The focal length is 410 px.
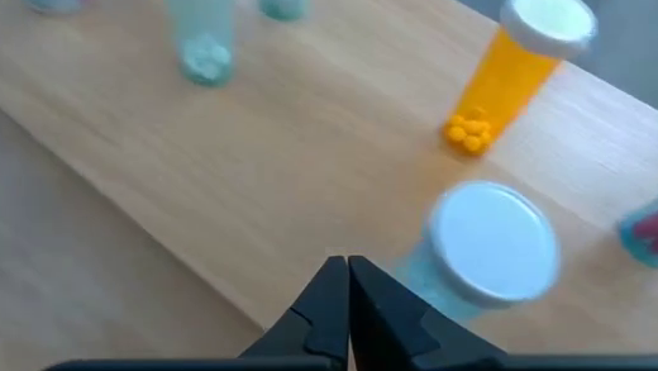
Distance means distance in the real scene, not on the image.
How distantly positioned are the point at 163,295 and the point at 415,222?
11.1cm

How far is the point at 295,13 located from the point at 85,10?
0.321 feet

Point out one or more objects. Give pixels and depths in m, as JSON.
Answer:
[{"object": "white cap", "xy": [491, 245], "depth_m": 0.084}]

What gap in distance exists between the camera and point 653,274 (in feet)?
0.529

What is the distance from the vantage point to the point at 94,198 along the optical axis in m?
0.190

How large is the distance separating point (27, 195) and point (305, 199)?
0.450ft

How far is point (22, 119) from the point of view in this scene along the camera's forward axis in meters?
0.153

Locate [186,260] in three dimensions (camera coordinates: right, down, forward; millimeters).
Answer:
(-48, 25, 135)

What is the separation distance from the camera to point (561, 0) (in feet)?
0.429

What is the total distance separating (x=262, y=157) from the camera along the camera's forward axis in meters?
0.161

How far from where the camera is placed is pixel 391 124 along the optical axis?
179 millimetres

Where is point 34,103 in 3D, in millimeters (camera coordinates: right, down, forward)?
(-117, -33, 157)

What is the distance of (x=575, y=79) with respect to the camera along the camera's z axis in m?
0.213

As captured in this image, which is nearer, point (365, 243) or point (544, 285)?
point (544, 285)

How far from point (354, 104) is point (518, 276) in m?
0.116

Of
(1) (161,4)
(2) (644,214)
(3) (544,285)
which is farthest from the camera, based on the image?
(1) (161,4)

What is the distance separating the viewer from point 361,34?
8.07 inches

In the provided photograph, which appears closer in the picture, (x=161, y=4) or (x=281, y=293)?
(x=281, y=293)
